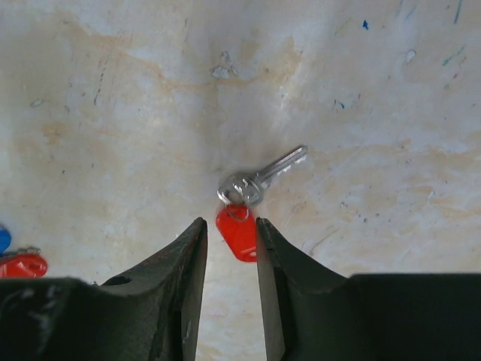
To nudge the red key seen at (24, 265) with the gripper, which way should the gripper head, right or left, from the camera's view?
left
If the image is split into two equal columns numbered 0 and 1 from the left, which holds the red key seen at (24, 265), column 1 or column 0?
column 0
